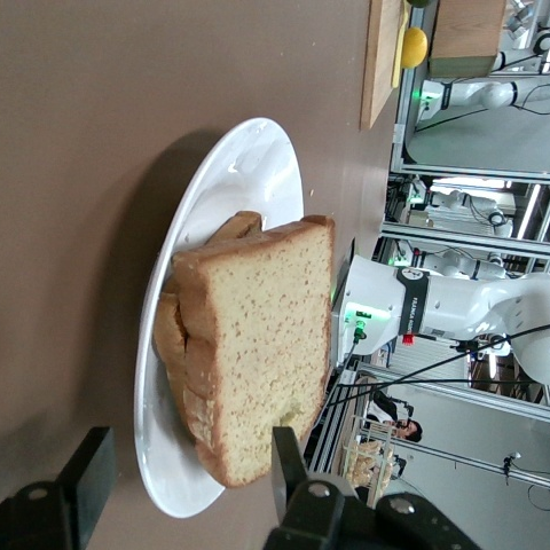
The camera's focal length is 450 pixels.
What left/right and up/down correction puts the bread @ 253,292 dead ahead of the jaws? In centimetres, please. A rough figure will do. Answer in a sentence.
The end effector points straight at the bread @ 253,292 after shifting 3 centimeters to the right and 5 centimeters up.

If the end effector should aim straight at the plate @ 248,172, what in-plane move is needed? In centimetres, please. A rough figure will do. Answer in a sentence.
The horizontal and vertical correction to target the plate @ 248,172 is 3 centimeters to the right and 12 centimeters up.

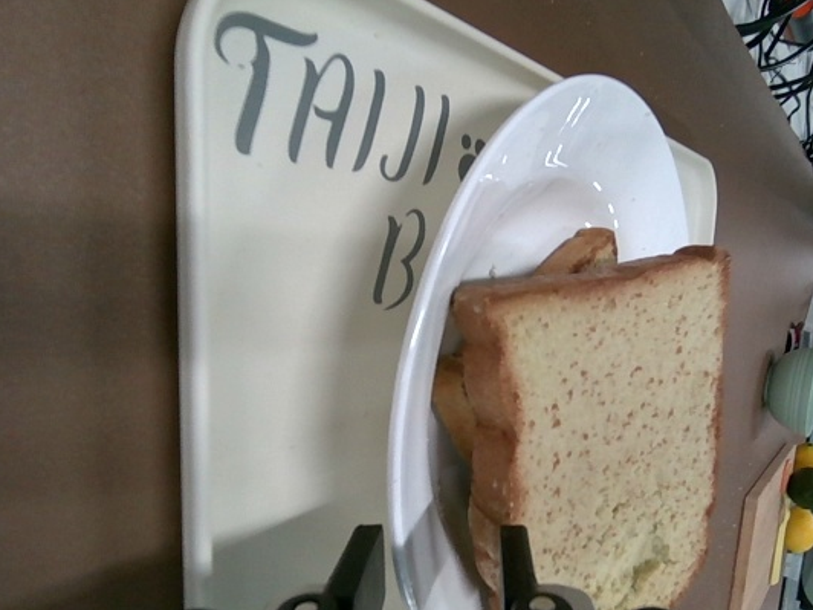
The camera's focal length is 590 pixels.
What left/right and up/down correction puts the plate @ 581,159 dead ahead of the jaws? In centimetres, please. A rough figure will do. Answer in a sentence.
The end effector points straight at the plate @ 581,159 after shifting 5 centimeters to the right and 12 centimeters up.

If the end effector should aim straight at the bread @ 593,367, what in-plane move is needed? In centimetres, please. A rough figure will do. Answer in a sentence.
The horizontal and vertical correction to target the bread @ 593,367 is 5 centimeters to the right and 5 centimeters up.

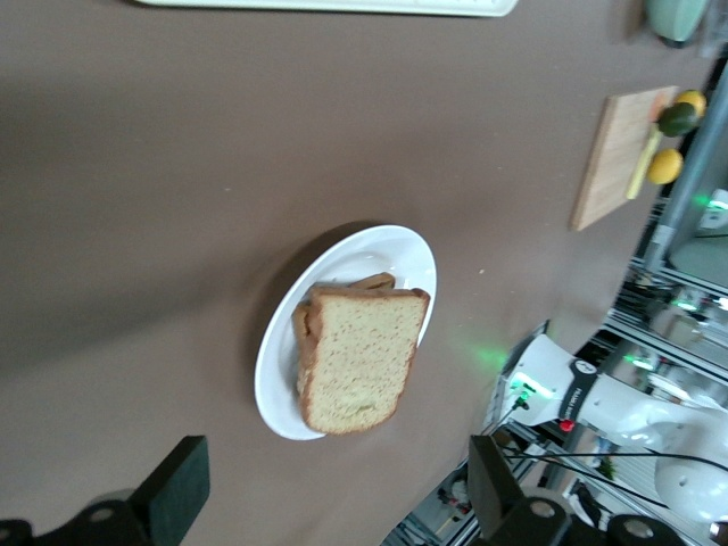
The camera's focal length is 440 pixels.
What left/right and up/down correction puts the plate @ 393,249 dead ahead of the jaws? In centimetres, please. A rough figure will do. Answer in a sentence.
The end effector points straight at the plate @ 393,249 after shifting 3 centimeters to the right and 7 centimeters up.

